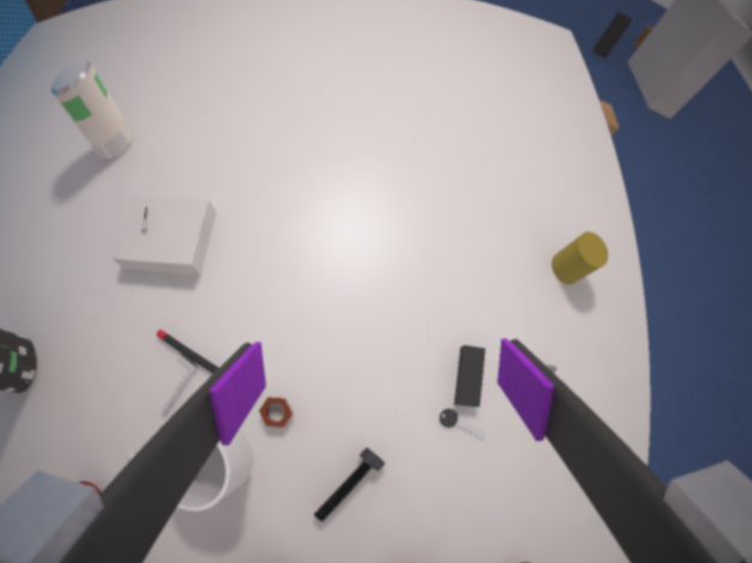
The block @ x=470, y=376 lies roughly 23 cm from the fingertips.
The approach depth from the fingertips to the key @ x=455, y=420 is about 18 cm.
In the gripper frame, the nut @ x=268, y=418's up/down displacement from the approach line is 12 cm down.
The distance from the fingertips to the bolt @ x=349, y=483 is 22 cm.
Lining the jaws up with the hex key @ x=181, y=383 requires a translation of 18 cm left and 9 cm down.
